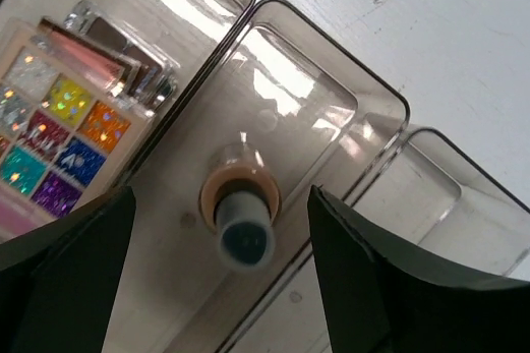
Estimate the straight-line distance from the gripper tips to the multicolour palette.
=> 8.2 centimetres
